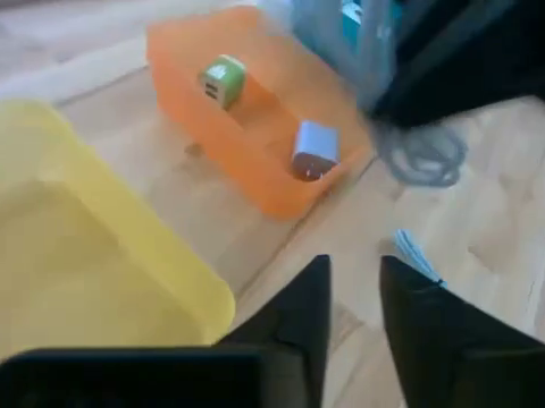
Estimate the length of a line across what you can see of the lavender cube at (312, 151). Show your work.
Actual size ≈ 4.2 cm
Endpoints: (294, 149), (339, 154)
Size in pixels = √((339 − 294)² + (154 − 149)²) = 45 px
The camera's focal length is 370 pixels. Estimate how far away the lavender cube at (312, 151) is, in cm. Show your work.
Distance = focal length × actual size ÷ size in pixels = 370 × 4.2 ÷ 45 = 34.5 cm
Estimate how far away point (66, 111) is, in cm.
29.9
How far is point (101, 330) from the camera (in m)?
0.229
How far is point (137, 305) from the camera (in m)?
0.243
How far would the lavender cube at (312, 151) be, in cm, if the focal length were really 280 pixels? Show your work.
Distance = focal length × actual size ÷ size in pixels = 280 × 4.2 ÷ 45 = 26.1 cm
